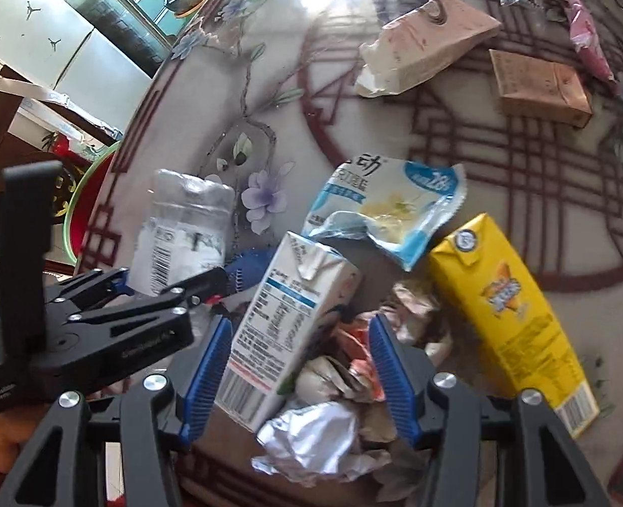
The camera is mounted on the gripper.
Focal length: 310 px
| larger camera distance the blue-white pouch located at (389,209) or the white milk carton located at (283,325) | blue-white pouch |
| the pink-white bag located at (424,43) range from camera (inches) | 6.9 |
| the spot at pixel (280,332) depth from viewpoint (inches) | 6.1 |
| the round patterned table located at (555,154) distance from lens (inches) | 6.8 |
